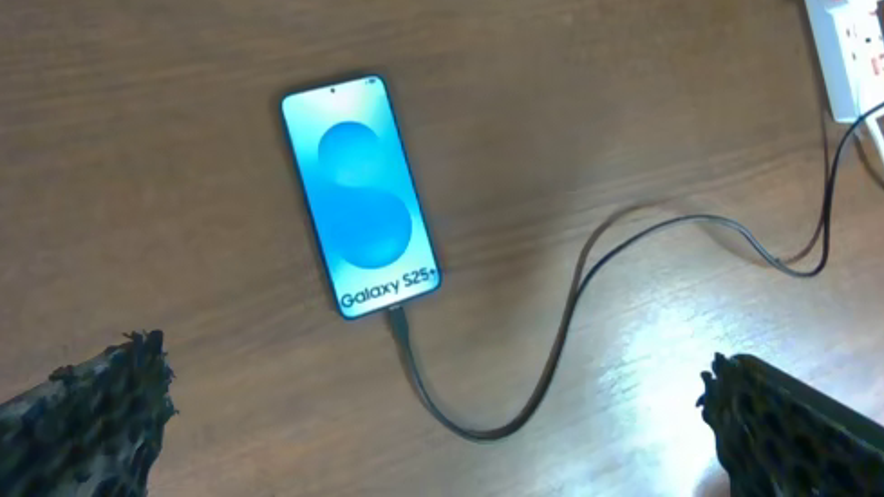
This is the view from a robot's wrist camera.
**Question:** From end to end, how long is the phone at (373, 237)? Round it. Use a full sentence.
**Answer:** In real life, the phone at (373, 237) is about 16 centimetres long.

**Question:** open gripper how much for the phone at (373, 237)? Round it. Use a full sentence.
**Answer:** A grasp on the phone at (373, 237) requires a jaw opening of about 7 centimetres.

**Question:** What depth does the camera see the phone at (373, 237) at? Round it. Use a full sentence.
**Answer:** The depth of the phone at (373, 237) is 40 centimetres.

